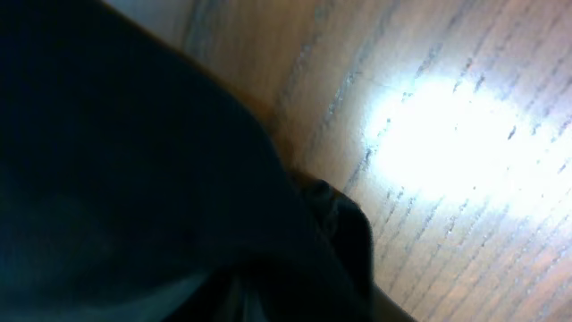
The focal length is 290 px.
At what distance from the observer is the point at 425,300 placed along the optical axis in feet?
0.346

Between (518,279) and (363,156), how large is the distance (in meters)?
0.077

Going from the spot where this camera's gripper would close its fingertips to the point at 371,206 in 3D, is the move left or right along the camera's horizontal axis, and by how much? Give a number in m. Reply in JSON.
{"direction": "right", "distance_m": 0.026}

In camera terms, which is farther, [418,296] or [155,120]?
[418,296]

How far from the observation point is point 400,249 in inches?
3.66

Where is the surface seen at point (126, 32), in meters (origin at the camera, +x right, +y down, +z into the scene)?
(-0.033, -0.027, 0.060)

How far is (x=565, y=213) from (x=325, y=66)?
85 mm

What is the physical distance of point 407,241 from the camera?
3.59 inches

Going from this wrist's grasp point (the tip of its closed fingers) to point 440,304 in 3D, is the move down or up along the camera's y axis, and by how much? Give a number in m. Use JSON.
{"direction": "down", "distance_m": 0.019}

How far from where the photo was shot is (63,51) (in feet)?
0.200

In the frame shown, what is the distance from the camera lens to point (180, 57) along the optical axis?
0.064m

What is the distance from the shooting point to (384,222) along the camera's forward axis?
0.087 metres

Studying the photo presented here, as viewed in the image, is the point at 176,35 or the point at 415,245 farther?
the point at 415,245

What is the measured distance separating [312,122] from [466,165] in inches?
1.72

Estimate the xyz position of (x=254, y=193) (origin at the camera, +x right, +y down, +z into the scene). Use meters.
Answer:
(-0.007, 0.009, 0.075)

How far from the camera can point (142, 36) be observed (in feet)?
0.200

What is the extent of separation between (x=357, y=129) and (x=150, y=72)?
0.050 meters

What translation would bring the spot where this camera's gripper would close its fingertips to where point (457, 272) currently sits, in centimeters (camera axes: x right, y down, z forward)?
(5.9, 0.3, 0.3)

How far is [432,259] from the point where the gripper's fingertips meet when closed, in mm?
49

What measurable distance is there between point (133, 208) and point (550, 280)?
13.7 centimetres

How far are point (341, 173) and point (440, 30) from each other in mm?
40

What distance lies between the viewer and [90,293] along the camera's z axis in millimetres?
88

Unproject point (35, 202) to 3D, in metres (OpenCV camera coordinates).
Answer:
(-0.065, 0.011, 0.075)

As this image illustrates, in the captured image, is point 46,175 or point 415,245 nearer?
point 46,175

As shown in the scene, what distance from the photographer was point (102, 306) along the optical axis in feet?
0.295
